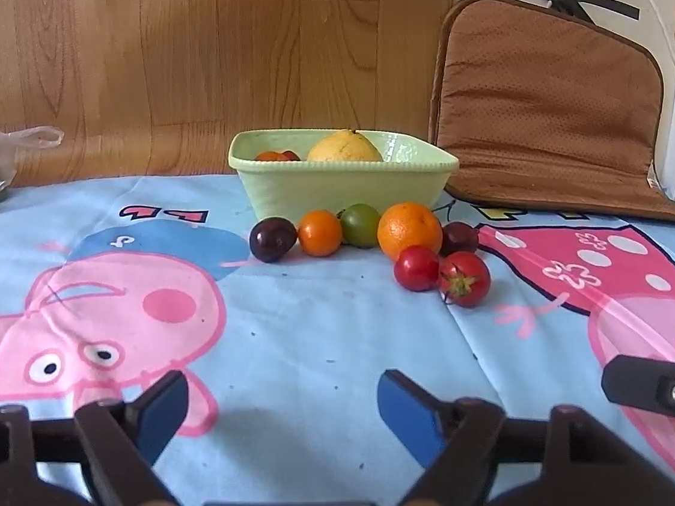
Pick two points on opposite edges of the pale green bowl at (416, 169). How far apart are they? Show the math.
True size ≈ 14.8 cm
Edge pixels: (240, 176), (449, 176)
Apparent size = 449 - 240 = 209 px
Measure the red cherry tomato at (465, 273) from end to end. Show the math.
True size ≈ 2.9 cm
Edge pixels: (461, 306), (468, 251)
Apparent size = √((468 - 461)² + (306 - 251)²) = 55 px
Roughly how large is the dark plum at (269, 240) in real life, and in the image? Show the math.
True size ≈ 3.0 cm
Edge pixels: (254, 256), (289, 221)
Apparent size = √((289 - 254)² + (256 - 221)²) = 49 px
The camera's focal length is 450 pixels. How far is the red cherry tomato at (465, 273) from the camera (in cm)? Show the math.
Depth = focal length × true size / apparent size = 450 × 2.9 / 55 = 23.7 cm
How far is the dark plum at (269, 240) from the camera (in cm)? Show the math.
Depth = focal length × true size / apparent size = 450 × 3.0 / 49 = 27.6 cm
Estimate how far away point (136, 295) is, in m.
0.242
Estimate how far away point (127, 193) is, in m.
0.404
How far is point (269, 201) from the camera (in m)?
0.308
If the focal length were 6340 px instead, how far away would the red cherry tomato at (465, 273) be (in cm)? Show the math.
Depth = focal length × true size / apparent size = 6340 × 2.9 / 55 = 334.3 cm
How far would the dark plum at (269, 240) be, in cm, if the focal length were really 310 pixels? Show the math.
Depth = focal length × true size / apparent size = 310 × 3.0 / 49 = 19.0 cm
